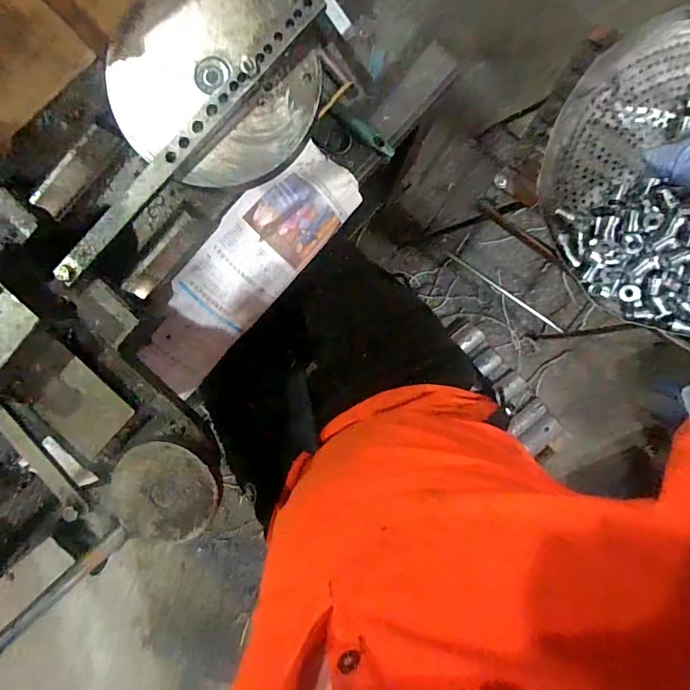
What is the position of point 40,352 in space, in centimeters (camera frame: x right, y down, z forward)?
(-28.7, 0.6, 39.6)

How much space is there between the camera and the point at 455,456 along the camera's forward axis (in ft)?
1.194

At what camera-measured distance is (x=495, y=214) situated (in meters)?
0.624

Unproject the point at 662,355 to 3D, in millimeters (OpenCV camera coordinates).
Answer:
(861, 25, 1222)

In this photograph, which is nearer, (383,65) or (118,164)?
(118,164)

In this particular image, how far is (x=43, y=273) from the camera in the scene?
1.336ft

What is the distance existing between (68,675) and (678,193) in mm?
1918

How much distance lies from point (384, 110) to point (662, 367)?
1137mm

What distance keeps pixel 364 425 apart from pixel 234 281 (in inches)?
9.01

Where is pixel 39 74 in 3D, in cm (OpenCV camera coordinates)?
(-34.7, -30.7, 47.4)

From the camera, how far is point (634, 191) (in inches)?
22.91

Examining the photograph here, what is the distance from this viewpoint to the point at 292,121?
38.8cm

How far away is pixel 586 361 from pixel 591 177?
824 mm

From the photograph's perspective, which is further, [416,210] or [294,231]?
[416,210]

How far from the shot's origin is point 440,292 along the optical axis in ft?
4.165

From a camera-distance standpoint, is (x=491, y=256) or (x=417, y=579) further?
(x=491, y=256)

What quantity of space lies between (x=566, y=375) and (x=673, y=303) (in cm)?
76.2

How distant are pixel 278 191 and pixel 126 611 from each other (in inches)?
58.16

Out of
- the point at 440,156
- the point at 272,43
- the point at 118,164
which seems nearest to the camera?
the point at 272,43

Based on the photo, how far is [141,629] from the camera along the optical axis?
4.521 feet

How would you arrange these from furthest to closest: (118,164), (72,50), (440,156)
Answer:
(440,156) → (72,50) → (118,164)

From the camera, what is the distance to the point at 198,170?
38.9cm

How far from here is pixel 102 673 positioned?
136.4cm
